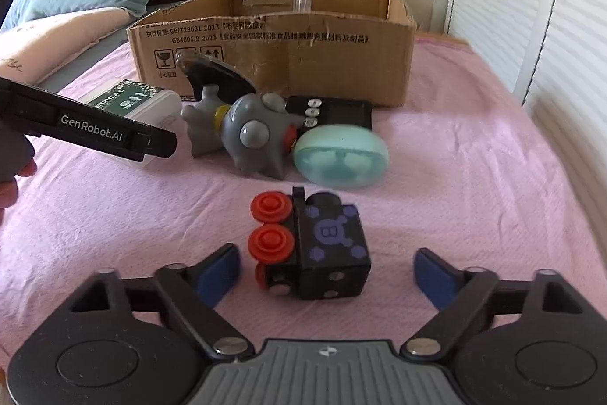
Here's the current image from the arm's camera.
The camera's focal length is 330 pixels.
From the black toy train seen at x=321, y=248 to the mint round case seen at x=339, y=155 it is 75 millimetres.
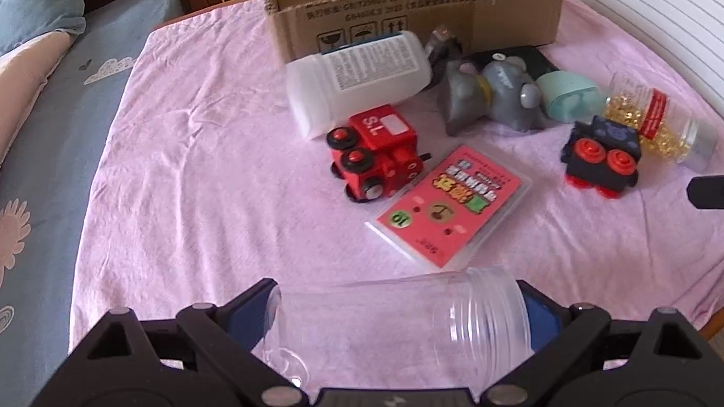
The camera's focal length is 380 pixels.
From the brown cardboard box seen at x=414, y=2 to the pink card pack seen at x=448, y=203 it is 151 millimetres.
